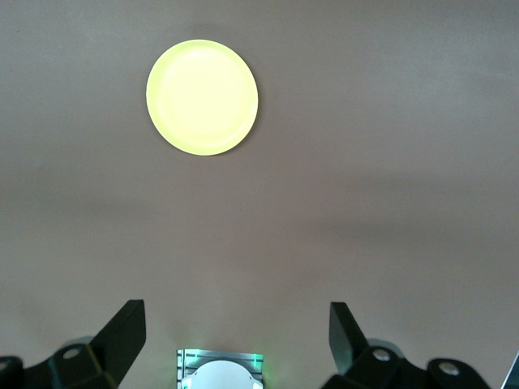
* **the yellow plate est. width (centimeters):** 19
* **sensor-to-yellow plate distance (centimeters):** 54
